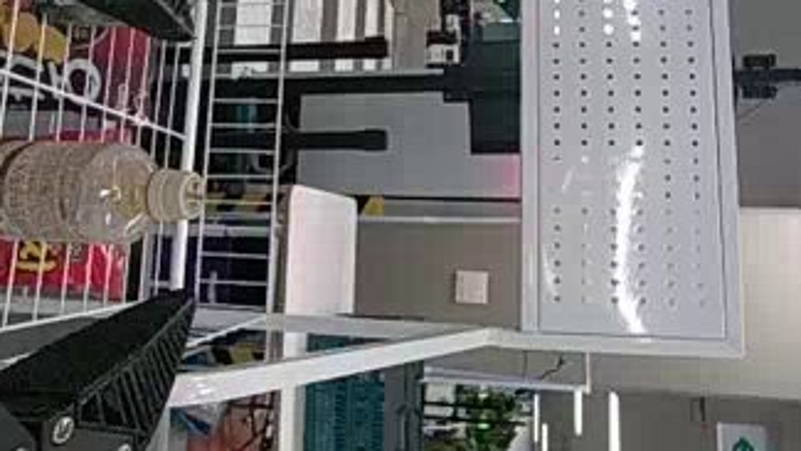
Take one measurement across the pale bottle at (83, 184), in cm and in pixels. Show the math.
Real size ≈ 5.7 cm
Endpoints: (83, 141), (83, 242)
Size in pixels = 242 - 141 = 101 px
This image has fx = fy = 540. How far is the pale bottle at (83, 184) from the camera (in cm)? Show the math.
Distance from the camera = focal length * real size / size in pixels = 540 * 5.7 / 101 = 30.5 cm
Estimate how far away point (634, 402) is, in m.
2.959
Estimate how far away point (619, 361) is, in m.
1.999
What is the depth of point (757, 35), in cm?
287.8
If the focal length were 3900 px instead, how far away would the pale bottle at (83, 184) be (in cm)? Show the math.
Distance from the camera = focal length * real size / size in pixels = 3900 * 5.7 / 101 = 220.1 cm
